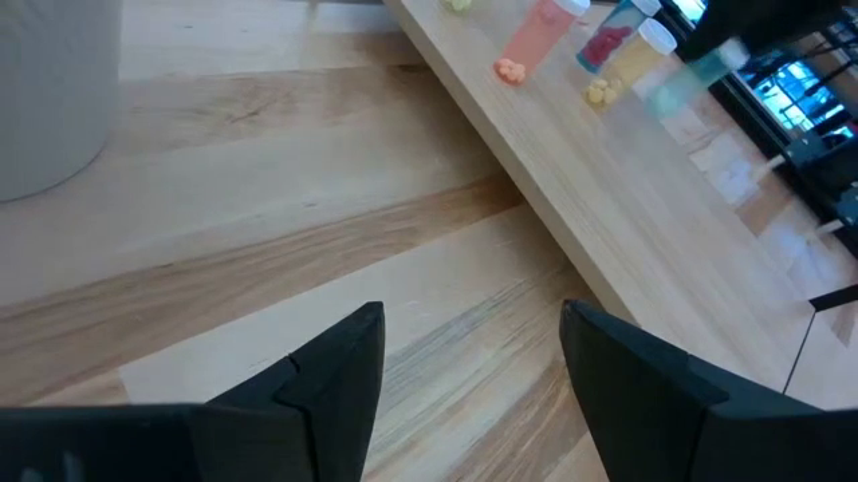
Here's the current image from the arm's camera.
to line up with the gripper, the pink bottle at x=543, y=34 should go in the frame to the left.
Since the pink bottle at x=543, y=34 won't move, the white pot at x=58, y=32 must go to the right in the image to meet it.
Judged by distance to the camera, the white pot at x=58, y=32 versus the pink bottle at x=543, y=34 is closer.
